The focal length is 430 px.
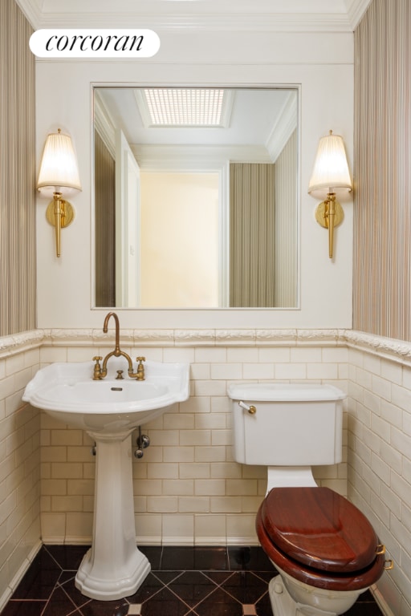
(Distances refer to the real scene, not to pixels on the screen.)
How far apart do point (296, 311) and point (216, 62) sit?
3.83 ft

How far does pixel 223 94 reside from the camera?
6.23 feet

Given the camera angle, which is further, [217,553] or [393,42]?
[217,553]

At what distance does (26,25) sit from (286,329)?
5.61ft

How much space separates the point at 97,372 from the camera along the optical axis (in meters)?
1.81

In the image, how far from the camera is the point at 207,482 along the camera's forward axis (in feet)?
6.39

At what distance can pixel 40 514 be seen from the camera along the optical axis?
1957mm

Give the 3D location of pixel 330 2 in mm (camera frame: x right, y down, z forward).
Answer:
(541, -1328, 1850)

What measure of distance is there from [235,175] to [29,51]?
3.36 feet

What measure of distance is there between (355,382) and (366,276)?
0.47 metres

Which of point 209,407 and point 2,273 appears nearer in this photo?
point 2,273

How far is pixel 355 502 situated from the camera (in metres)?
1.86

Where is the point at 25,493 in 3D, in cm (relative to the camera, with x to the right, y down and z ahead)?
(-76, 78, 179)

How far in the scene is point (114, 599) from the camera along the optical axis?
1601mm

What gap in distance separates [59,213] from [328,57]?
1380 mm

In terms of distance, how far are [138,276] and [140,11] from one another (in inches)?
45.1

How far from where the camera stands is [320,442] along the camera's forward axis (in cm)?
172

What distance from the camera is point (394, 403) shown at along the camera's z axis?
4.92 feet

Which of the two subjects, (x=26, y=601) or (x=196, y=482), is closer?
(x=26, y=601)

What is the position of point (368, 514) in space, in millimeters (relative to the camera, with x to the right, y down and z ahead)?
(652, 829, 1710)

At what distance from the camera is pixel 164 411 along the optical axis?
59.8 inches
